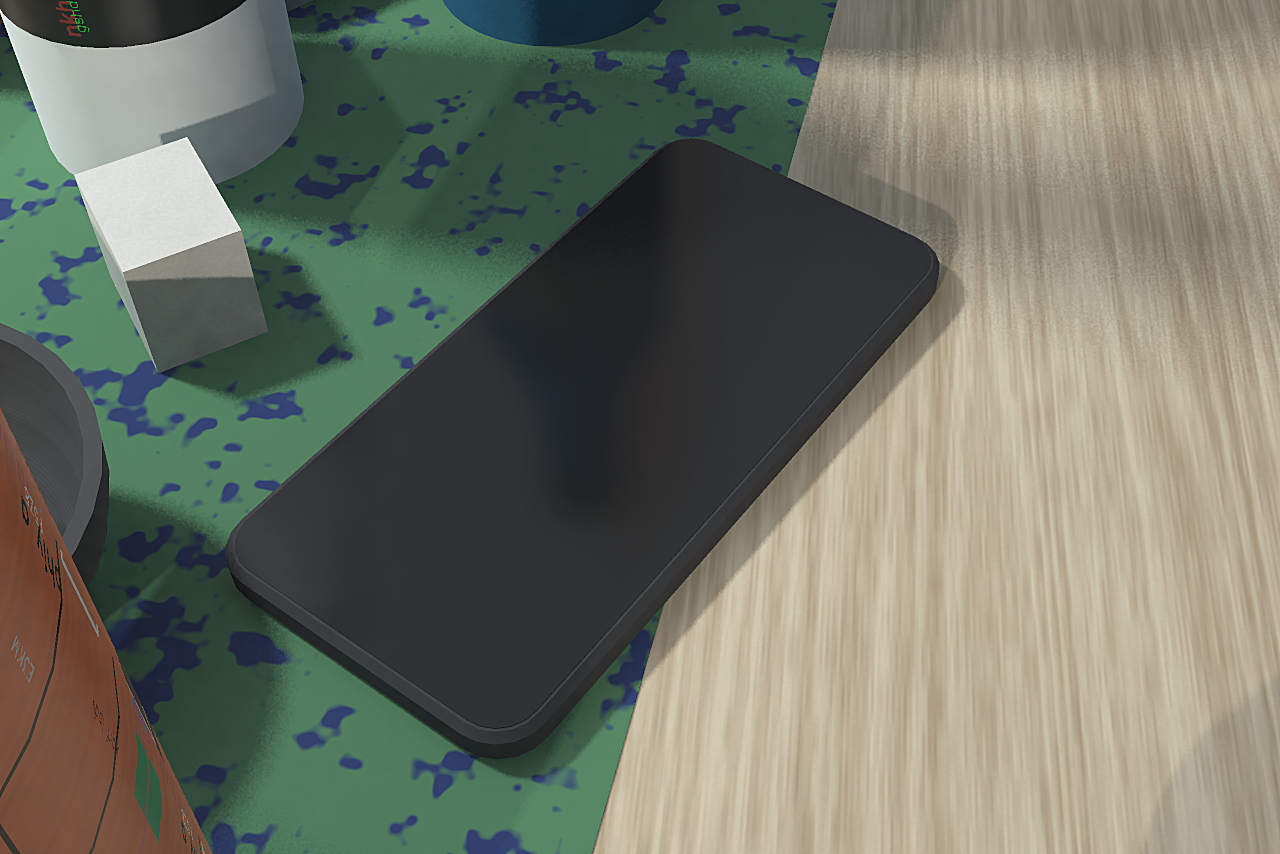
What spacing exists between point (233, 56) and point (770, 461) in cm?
14.8

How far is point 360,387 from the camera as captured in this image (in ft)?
1.066

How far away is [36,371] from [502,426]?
0.274 feet

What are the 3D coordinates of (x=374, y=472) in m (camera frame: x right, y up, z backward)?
(-0.049, -0.008, -0.300)

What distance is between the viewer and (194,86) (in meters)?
0.345

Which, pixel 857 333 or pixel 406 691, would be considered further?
pixel 857 333

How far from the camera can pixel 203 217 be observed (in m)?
0.316

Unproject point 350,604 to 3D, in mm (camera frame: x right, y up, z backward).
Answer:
(-50, -31, -281)

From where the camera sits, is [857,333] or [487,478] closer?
[487,478]

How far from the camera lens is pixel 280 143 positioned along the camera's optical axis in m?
0.373

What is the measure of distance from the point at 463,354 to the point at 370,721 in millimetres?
79

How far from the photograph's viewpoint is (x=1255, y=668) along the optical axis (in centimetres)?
28.1

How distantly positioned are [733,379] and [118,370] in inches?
4.93

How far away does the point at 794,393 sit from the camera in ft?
1.023

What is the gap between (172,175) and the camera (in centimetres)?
32.4

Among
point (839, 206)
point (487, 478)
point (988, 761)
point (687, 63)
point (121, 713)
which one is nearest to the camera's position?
point (121, 713)

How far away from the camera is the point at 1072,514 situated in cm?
30.3
